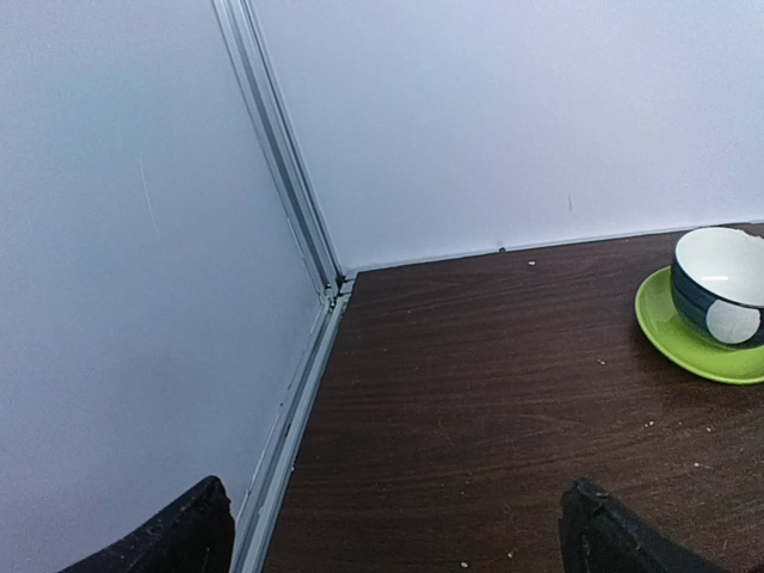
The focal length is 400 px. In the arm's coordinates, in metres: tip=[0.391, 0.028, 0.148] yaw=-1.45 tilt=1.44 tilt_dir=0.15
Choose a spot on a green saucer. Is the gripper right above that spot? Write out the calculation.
Green saucer: at (709, 361)
Going straight down, the gripper lands: below the image
Error right in the image ≈ 0.212 m
Error up in the image ≈ 0.124 m
Image right, in the arm's axes = (cos(yaw), sin(yaw)) = (cos(-1.45), sin(-1.45)) = (0.121, -0.993)
Image up, in the arm's axes = (-sin(yaw), cos(yaw)) = (0.993, 0.121)
Move = error right · image right + error up · image up = 0.212 · (0.121, -0.993) + 0.124 · (0.993, 0.121) = (0.149, -0.196) m
Target = tip + move = (0.391, 0.028) + (0.149, -0.196) = (0.540, -0.168) m
Distance to move = √(0.149² + (-0.196)²) = 0.246 m
Lined up (within 0.02 m)? 0.246 ≥ 0.02, so no
